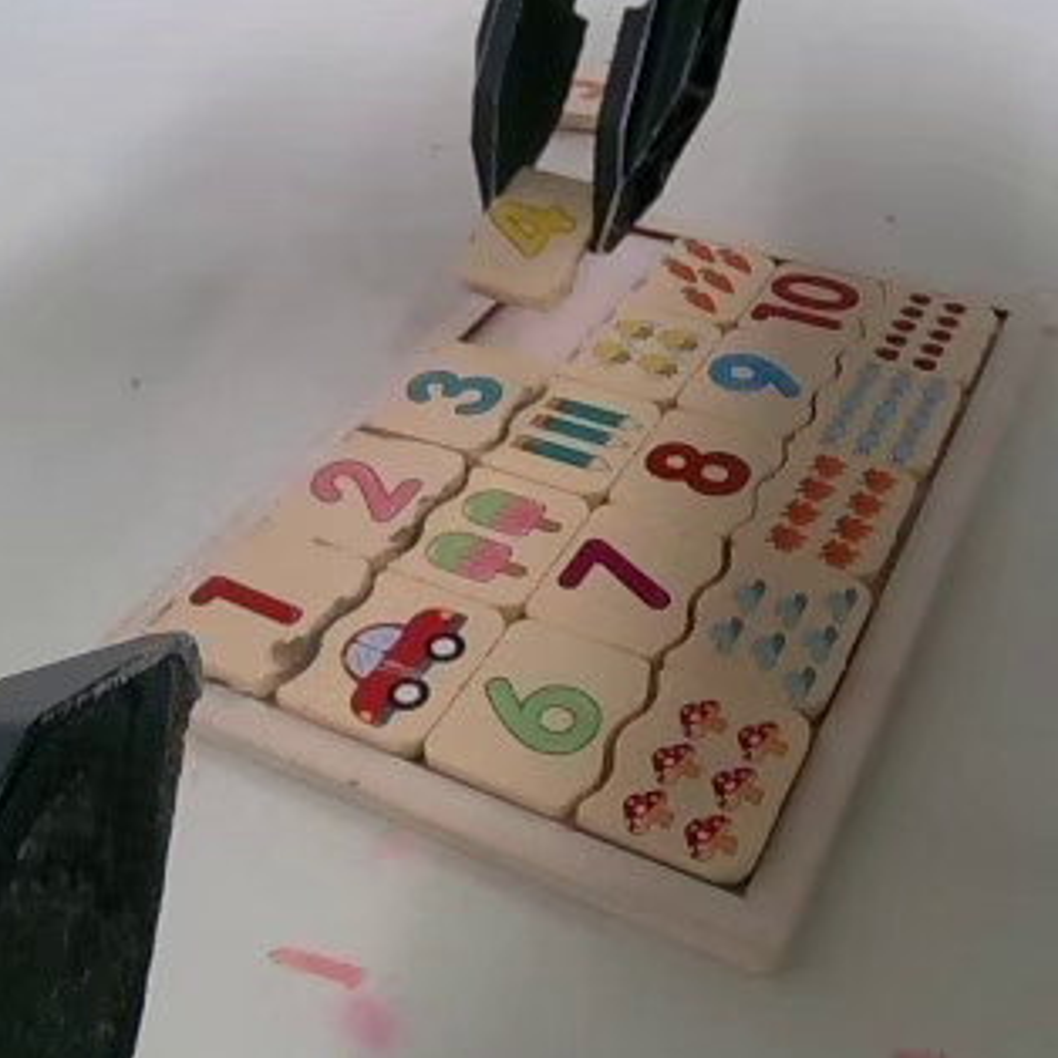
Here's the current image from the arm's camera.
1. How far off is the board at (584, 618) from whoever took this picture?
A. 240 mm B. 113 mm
A
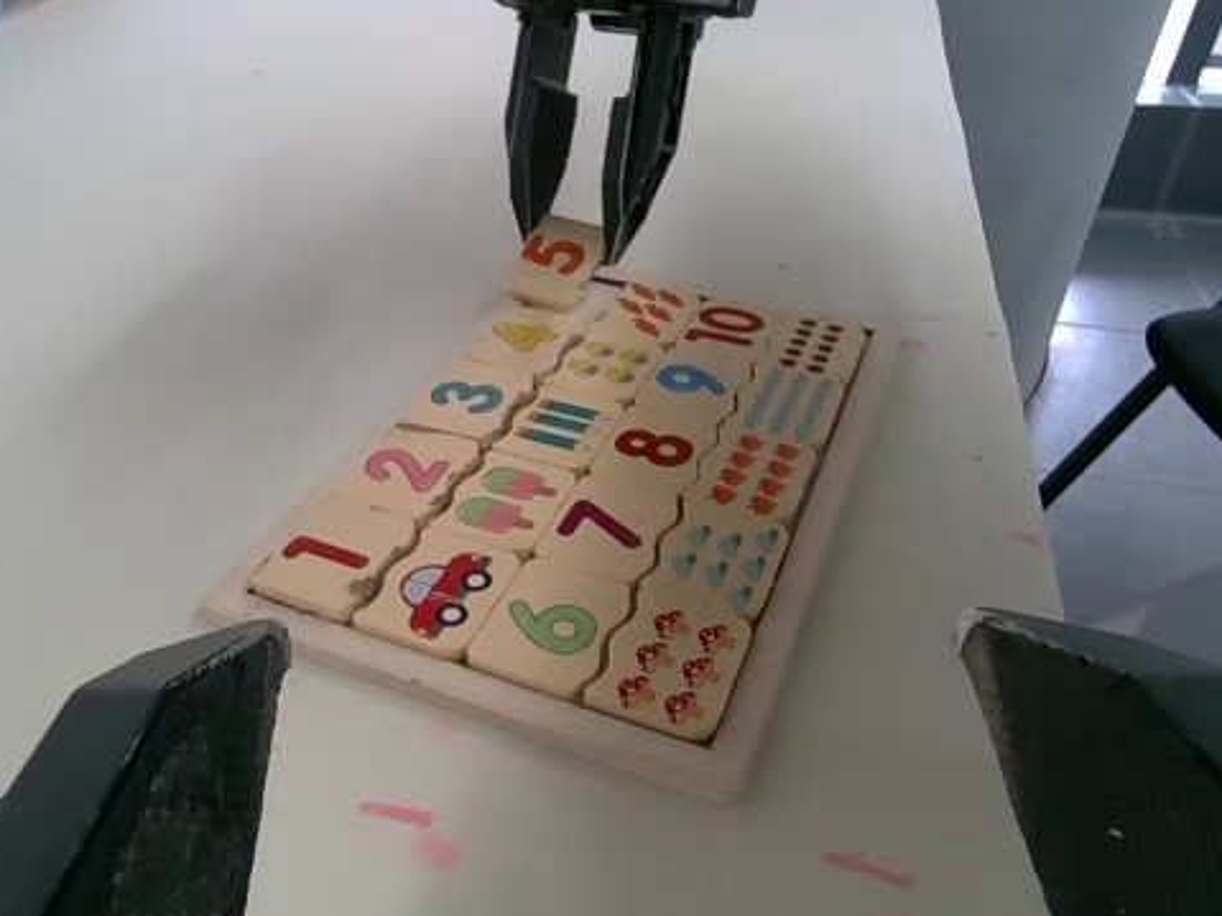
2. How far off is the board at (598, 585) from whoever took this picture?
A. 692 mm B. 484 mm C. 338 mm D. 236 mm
D
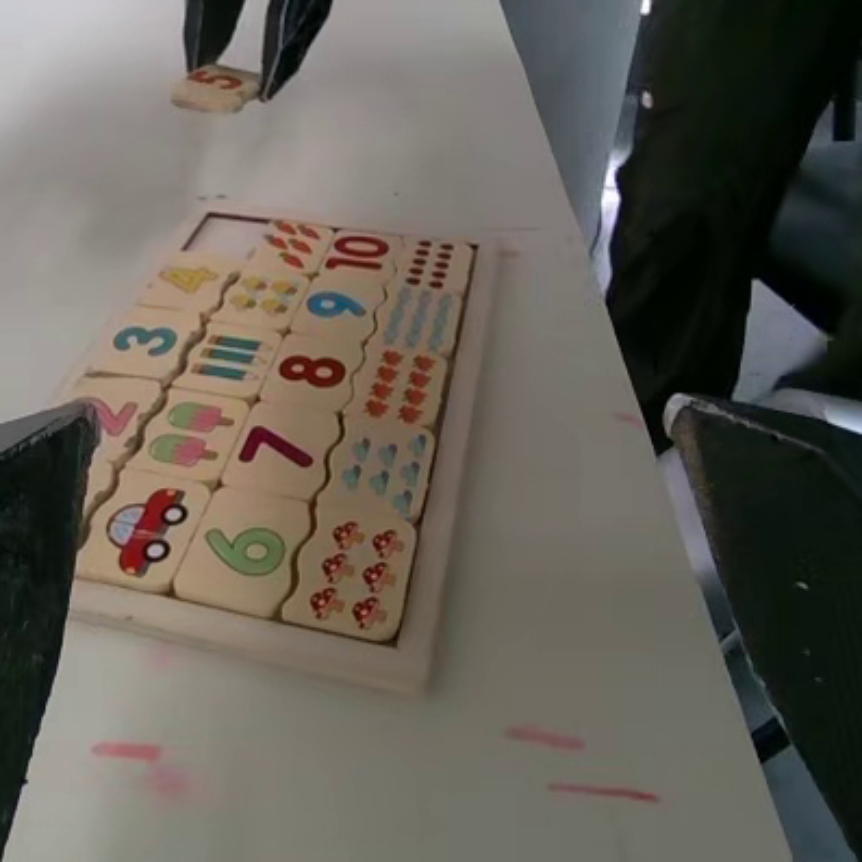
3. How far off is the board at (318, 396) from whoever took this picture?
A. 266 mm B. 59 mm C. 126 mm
A
